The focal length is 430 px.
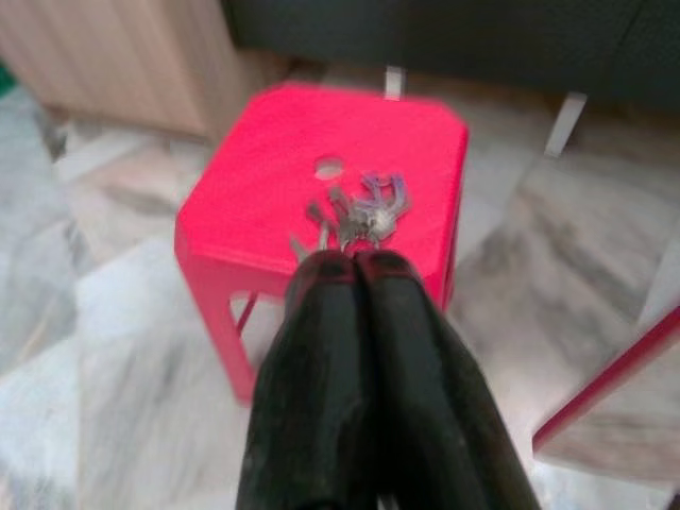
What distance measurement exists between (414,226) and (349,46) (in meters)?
0.652

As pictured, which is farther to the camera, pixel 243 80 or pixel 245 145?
pixel 243 80

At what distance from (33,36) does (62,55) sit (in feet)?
0.205

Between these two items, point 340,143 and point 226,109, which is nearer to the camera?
point 340,143

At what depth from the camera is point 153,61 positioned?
2.936ft

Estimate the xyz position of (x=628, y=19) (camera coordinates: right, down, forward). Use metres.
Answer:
(0.466, -0.370, 0.687)

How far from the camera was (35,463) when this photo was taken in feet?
2.360

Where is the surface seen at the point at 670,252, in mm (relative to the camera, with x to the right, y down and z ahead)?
(663, 5, 851)

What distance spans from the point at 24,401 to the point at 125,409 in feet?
0.644

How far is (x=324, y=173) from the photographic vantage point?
0.443 meters

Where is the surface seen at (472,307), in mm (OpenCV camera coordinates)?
(260, 113, 834)

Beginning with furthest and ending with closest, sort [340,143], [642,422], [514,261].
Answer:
[514,261], [340,143], [642,422]

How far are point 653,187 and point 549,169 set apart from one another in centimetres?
21.6

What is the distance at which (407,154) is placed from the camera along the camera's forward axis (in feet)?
1.467

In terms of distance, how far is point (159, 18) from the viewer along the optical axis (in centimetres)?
80.7

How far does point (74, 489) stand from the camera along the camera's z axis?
69.2cm

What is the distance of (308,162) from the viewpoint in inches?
17.75

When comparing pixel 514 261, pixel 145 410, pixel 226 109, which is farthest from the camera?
pixel 226 109

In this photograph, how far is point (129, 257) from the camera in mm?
946

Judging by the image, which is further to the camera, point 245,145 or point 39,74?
point 39,74

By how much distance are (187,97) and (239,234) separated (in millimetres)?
677

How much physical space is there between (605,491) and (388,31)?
0.882 meters

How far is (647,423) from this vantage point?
0.351 m
